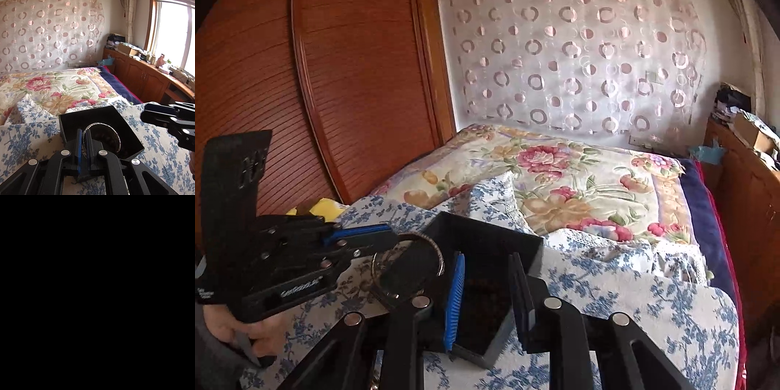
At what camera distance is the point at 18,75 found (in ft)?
3.15

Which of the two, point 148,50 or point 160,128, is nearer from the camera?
point 160,128

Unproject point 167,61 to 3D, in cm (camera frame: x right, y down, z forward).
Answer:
(109.0, -57.4, 127.9)

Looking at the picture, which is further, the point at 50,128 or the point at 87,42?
the point at 87,42

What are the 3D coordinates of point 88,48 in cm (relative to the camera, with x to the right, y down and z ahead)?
(-14.7, -97.3, 192.7)

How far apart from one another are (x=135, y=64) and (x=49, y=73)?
1.23 meters

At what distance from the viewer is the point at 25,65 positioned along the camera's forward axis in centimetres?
151.6

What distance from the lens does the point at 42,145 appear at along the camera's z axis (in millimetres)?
185

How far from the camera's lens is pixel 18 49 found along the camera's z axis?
4.240ft

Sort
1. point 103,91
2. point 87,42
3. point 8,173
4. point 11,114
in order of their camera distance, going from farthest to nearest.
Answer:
1. point 87,42
2. point 103,91
3. point 11,114
4. point 8,173

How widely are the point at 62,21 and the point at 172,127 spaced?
6.613 ft

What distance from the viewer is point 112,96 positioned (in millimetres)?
927

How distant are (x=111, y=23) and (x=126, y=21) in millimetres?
323

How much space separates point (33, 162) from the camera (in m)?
0.06

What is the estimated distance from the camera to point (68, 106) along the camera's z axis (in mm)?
703

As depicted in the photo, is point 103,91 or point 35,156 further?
point 103,91

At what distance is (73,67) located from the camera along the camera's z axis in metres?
2.03

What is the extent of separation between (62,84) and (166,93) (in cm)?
128.2

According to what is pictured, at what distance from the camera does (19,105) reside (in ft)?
1.79

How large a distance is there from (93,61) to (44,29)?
3.903 feet

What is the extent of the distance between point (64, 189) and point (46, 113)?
54.2 cm

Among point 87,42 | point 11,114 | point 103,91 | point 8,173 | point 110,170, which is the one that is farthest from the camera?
point 87,42

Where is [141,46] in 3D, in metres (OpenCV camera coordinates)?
(0.876, -0.997, 1.730)
